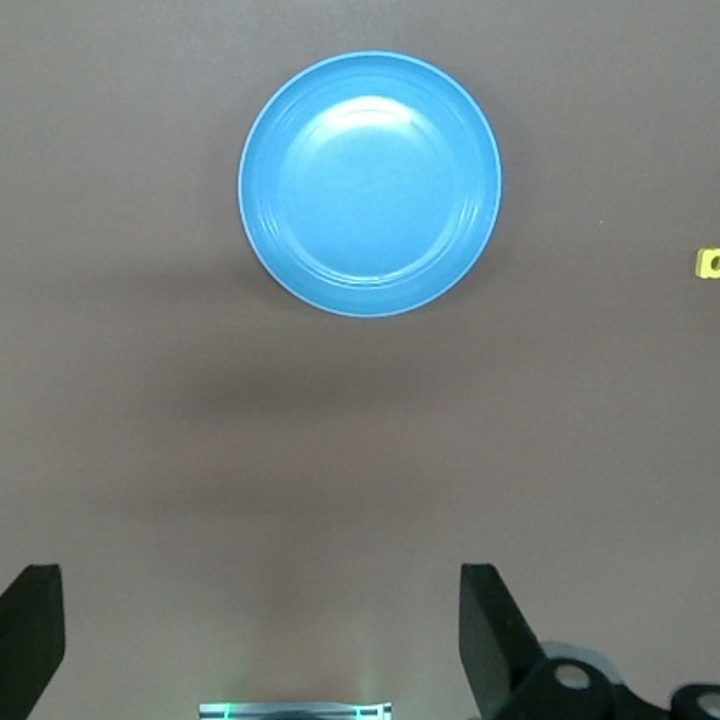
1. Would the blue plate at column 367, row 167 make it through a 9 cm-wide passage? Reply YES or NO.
NO
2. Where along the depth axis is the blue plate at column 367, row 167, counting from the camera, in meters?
0.519 m
